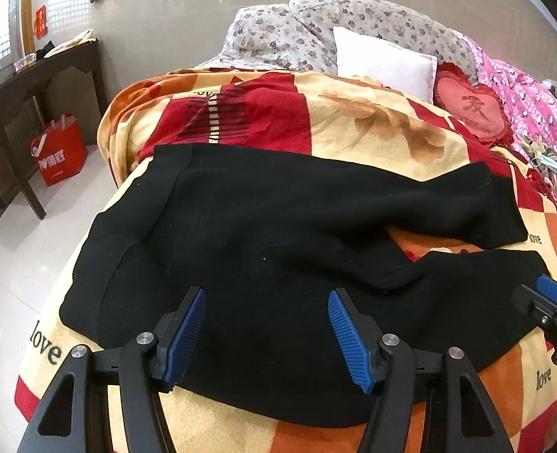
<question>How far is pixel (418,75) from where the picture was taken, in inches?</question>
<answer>23.9in.</answer>
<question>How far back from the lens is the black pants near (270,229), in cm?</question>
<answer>18.0cm.</answer>
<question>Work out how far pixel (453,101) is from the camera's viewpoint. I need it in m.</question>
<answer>0.631m.</answer>
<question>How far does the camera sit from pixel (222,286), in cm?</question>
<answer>15.7cm.</answer>
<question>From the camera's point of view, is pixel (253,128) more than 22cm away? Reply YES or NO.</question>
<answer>YES.</answer>
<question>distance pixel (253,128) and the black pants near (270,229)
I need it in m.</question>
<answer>0.176m.</answer>
